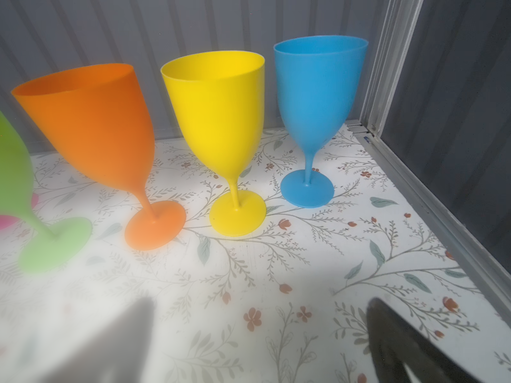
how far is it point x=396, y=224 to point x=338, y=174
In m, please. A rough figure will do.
0.10 m
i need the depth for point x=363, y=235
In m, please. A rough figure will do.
0.24 m
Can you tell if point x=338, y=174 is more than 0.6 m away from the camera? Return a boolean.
False
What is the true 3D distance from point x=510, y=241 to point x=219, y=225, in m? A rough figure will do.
0.33 m
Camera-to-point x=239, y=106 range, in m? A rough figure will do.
0.16 m
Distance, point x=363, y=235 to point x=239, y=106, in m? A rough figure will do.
0.19 m
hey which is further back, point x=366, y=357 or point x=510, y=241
Point x=510, y=241
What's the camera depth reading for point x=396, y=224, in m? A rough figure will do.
0.25 m
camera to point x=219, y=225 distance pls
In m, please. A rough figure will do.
0.27 m
